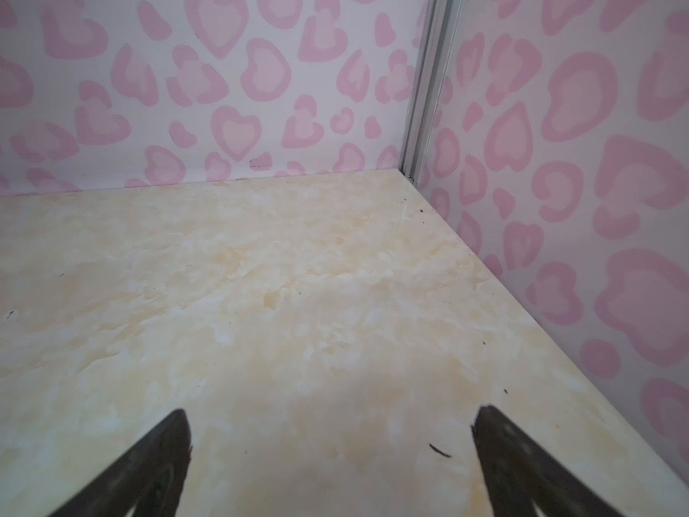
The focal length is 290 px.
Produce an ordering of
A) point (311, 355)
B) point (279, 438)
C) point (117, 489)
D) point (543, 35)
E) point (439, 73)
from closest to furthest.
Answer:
point (117, 489) → point (279, 438) → point (311, 355) → point (543, 35) → point (439, 73)

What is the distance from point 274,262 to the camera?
12.29 inches

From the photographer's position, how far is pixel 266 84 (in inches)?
16.18

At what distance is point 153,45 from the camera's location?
35.2 cm

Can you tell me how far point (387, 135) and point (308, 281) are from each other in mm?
325

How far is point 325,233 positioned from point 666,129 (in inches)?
11.88

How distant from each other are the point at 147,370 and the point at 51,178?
37.7cm

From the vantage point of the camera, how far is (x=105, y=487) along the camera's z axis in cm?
6.1

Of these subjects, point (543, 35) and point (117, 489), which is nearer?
point (117, 489)

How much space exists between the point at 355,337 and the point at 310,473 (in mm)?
100

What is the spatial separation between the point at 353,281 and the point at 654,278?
0.25 m

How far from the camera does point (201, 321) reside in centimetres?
24.9

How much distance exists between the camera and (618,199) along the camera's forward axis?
0.26 meters

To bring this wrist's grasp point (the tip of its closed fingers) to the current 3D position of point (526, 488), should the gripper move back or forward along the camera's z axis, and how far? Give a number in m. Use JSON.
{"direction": "back", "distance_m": 0.022}

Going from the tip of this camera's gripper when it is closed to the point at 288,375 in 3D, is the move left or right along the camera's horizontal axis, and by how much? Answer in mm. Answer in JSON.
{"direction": "left", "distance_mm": 38}

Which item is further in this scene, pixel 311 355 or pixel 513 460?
pixel 311 355

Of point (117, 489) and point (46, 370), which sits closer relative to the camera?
point (117, 489)

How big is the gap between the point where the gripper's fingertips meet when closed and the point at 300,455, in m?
0.11

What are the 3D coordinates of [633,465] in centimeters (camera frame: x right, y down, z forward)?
(18.9, 12.7, 19.8)

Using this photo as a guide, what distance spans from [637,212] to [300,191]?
14.17 inches

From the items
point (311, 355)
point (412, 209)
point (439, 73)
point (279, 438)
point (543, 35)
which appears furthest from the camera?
point (439, 73)

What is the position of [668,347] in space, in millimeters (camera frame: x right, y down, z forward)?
(255, 66, 240)

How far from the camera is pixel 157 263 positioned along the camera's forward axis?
0.968 ft

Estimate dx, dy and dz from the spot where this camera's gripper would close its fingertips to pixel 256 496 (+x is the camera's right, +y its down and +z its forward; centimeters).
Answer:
(-4.6, 7.9, 7.1)

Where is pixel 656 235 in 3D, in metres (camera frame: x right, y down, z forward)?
(0.246, -0.017, 0.240)

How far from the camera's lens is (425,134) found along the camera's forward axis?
0.50 m

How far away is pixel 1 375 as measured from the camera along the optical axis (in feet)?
0.65
